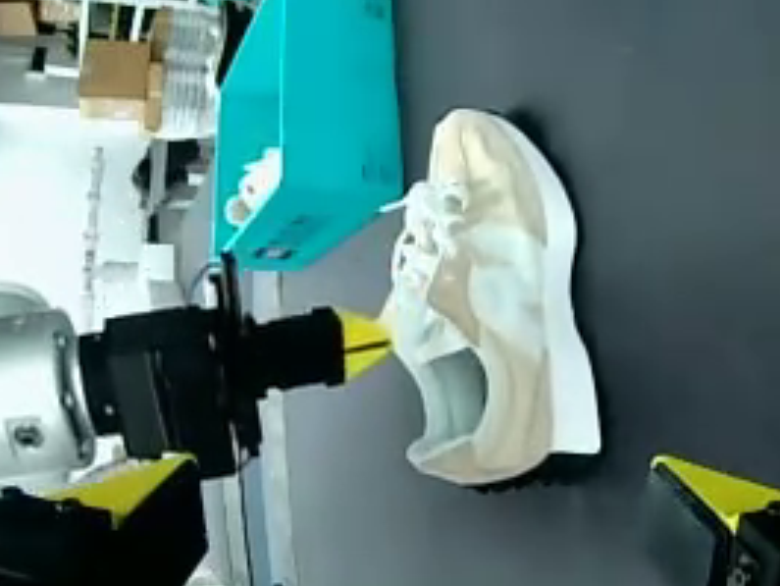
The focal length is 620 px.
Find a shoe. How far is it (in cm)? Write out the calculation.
Pixel: (481, 313)
Edges: (388, 307), (569, 286)
Apparent size = √((569 − 388)² + (307 − 286)²) = 182 px
Physical size ≈ 12.4 cm
Depth = focal length × physical size / apparent size = 620 × 12.4 / 182 = 42.2 cm
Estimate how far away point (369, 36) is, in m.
0.696
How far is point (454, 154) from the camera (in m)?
0.464
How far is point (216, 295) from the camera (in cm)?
36.0
